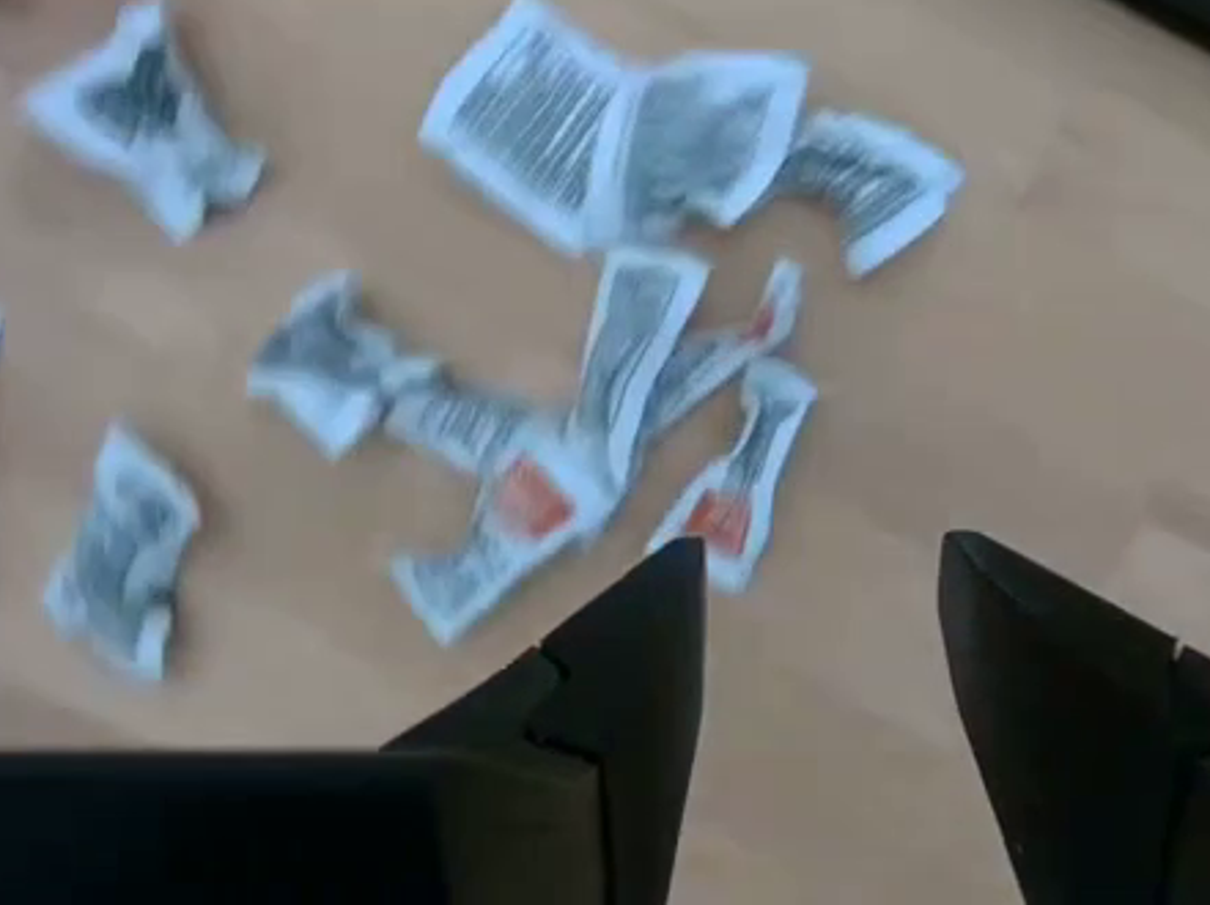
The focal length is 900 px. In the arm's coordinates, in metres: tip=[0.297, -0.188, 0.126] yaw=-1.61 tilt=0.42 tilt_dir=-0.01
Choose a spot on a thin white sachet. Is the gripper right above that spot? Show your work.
Thin white sachet: at (116, 108)
Going straight down, the gripper lands at: (778, 518)
Error right in the image ≈ -0.171 m
Error up in the image ≈ 0.105 m
Image right, in the arm's axes = (cos(yaw), sin(yaw)) = (cos(-1.61), sin(-1.61)) = (-0.039, -0.999)
Image up, in the arm's axes = (-sin(yaw), cos(yaw)) = (0.999, -0.039)
Move = error right × image right + error up × image up = -0.171 × (-0.039, -0.999) + 0.105 × (0.999, -0.039) = (0.112, 0.167) m
New position = tip + move = (0.297, -0.188) + (0.112, 0.167) = (0.409, -0.021) m
Distance to move = √(0.112² + 0.167²) = 0.201 m
Lined up (within 0.02 m)? 0.201 ≥ 0.02, so no
